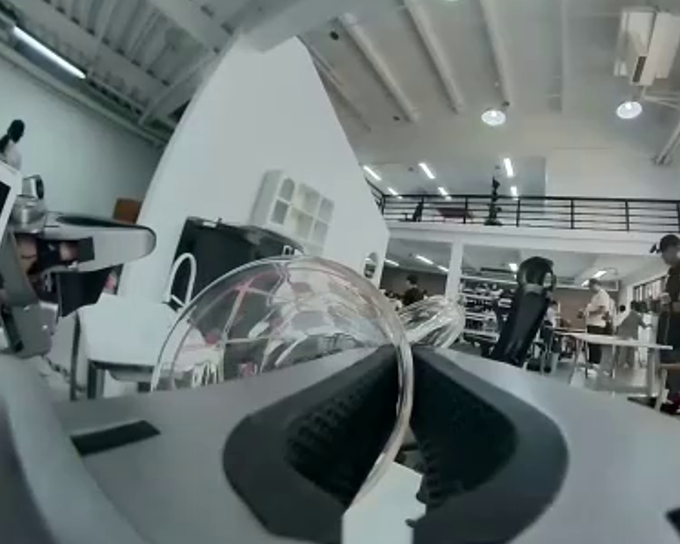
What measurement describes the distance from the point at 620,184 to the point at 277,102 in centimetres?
716.4

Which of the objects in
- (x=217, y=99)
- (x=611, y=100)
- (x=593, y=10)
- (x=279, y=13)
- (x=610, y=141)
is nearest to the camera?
(x=279, y=13)

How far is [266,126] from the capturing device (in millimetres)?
2737

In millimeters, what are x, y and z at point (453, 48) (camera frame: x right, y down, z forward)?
(2286, -4844, 4290)

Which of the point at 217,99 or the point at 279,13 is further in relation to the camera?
the point at 217,99

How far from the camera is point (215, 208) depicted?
258.8 centimetres

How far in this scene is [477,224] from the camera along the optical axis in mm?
5965

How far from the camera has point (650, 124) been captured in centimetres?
305.1

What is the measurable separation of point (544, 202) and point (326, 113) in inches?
210.26

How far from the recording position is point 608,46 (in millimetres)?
2382

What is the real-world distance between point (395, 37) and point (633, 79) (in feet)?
16.116

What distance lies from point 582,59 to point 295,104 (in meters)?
5.814

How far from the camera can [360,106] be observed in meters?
6.908

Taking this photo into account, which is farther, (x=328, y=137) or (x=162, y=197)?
(x=328, y=137)

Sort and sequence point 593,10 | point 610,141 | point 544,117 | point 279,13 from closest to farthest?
point 279,13 → point 593,10 → point 610,141 → point 544,117

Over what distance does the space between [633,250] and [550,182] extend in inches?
99.18

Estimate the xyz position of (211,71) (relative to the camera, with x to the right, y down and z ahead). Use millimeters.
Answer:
(-986, -1317, 1584)

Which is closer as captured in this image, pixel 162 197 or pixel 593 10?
pixel 162 197

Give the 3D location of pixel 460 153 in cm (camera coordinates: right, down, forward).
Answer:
(316.0, -309.8, 627.4)

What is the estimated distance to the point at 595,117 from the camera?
13.182 ft

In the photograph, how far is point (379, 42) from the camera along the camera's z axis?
472.5 centimetres

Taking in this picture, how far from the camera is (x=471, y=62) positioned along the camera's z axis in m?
4.469

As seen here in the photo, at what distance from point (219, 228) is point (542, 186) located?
692.3 centimetres
